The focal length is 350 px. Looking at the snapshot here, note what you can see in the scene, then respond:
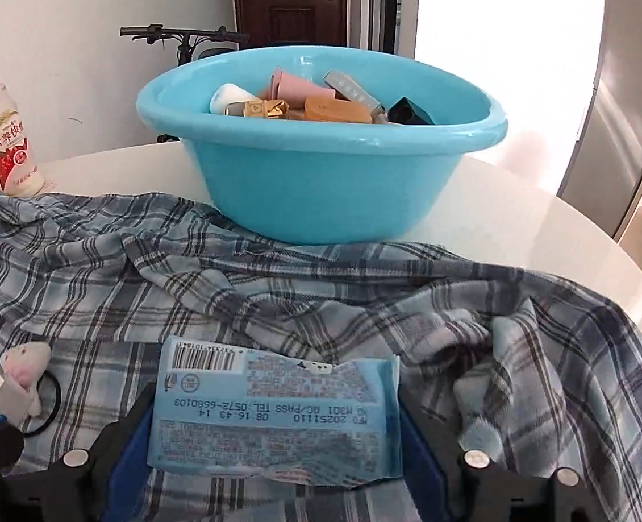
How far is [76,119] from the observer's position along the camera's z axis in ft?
3.22

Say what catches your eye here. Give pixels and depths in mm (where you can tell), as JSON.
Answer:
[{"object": "white round table", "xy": [530, 222], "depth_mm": 341}, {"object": "black hair tie", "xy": [45, 410]}, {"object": "red-capped drink bottle", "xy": [11, 143], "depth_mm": 289}]

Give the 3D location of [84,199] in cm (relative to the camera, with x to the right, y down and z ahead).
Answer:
(-26.2, -7.6, 32.5)

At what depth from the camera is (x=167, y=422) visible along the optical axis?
0.09 meters

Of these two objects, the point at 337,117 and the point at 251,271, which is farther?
the point at 337,117

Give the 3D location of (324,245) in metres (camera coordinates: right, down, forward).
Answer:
(0.003, -0.011, 0.253)

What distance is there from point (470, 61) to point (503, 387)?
1545 mm

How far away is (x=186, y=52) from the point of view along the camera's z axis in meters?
1.07

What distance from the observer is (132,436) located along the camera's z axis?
0.07 meters

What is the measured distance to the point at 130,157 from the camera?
15.95 inches

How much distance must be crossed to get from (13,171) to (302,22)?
3977 mm

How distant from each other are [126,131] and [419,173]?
1.60 meters

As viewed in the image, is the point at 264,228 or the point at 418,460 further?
the point at 264,228

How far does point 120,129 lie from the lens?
52.05 inches

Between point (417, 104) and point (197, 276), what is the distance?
0.974 feet

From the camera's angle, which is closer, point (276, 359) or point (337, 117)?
point (276, 359)

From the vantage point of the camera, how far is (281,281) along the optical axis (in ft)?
0.76

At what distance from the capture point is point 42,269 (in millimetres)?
231
